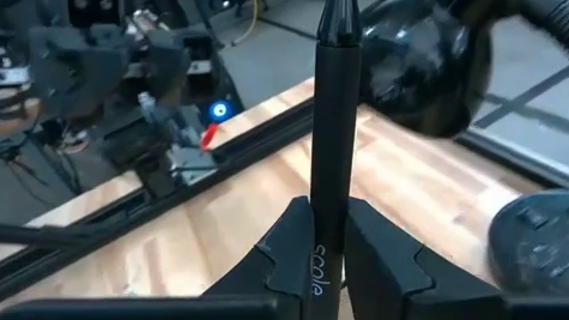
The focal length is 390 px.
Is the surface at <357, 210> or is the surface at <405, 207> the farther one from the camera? That's the surface at <405, 207>.
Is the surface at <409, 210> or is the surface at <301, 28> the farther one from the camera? That's the surface at <301, 28>.
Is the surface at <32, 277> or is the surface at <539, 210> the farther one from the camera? That's the surface at <32, 277>.
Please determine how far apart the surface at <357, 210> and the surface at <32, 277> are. That's roughly 614 millimeters.
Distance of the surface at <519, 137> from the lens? Somewhere near 1794 millimeters.
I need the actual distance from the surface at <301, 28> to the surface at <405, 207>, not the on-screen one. Somewhere around 3598 millimeters.
